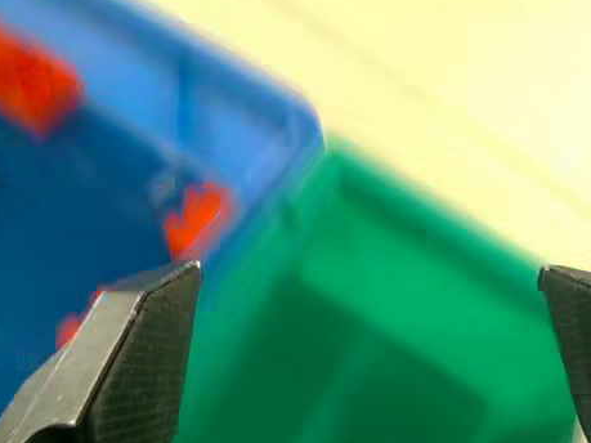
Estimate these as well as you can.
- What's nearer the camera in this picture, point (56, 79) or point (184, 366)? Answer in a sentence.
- For point (56, 79) versus point (184, 366), closer to the camera is point (184, 366).
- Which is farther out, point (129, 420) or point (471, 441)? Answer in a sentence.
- Of the two, point (129, 420) and point (471, 441), the farther is point (471, 441).
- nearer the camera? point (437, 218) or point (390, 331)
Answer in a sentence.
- Of point (437, 218) and point (390, 331), the one in front from the camera's view is point (437, 218).
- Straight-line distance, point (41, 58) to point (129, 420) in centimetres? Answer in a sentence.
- The 3D distance between point (41, 58) and point (129, 420) comes to 19.9 centimeters.
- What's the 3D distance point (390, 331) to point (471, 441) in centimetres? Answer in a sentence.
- A straight line from point (390, 331) to point (471, 441) would be 5.0 centimeters long.
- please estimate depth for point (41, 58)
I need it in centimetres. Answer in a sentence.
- The camera sees point (41, 58) at a depth of 21.7 centimeters.
